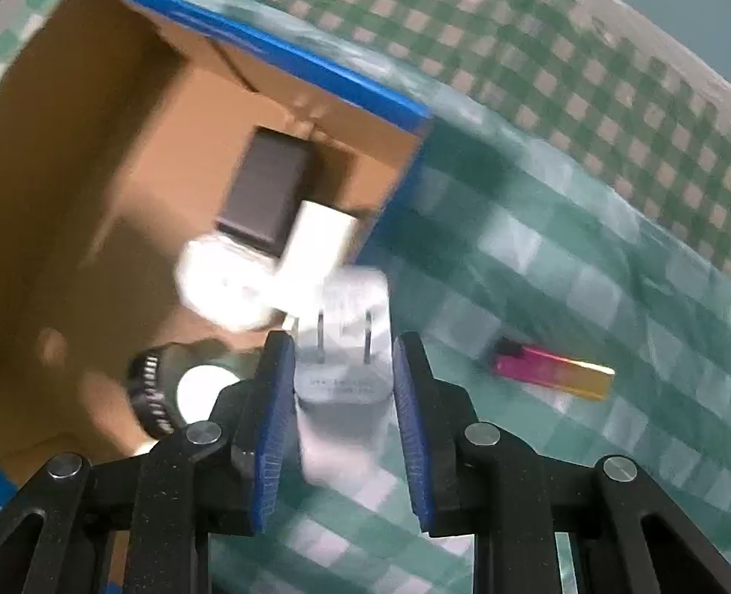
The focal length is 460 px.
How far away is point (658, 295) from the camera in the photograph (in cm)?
26.9

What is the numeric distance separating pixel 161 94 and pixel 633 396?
39.3 centimetres

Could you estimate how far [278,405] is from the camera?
3.78 inches

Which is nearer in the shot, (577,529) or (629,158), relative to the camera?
(577,529)

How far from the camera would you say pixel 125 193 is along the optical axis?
293mm

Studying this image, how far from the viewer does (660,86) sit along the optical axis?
1.850ft

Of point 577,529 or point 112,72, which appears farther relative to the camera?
point 112,72

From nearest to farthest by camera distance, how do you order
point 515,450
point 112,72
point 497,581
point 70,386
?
point 497,581 → point 515,450 → point 112,72 → point 70,386

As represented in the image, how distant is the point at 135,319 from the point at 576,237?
0.299 metres

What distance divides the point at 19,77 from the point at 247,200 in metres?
0.163

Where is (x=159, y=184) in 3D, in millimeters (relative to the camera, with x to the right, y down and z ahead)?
(-142, -75, 291)

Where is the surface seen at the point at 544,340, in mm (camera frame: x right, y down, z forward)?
(112, 30, 276)

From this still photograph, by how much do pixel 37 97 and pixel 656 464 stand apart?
1.579 ft

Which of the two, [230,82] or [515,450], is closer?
[515,450]

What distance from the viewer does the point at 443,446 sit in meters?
0.080

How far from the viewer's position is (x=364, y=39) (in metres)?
0.627

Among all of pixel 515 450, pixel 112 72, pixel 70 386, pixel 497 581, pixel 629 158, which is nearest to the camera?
pixel 497 581

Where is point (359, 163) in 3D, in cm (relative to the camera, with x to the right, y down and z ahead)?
(-0.3, -8.3, 28.0)

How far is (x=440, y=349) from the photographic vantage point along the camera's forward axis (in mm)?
281

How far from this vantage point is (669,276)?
26.7cm

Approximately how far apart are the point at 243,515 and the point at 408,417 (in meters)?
0.039

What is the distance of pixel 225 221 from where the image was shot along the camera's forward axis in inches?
9.67

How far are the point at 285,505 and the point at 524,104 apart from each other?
1.889 ft
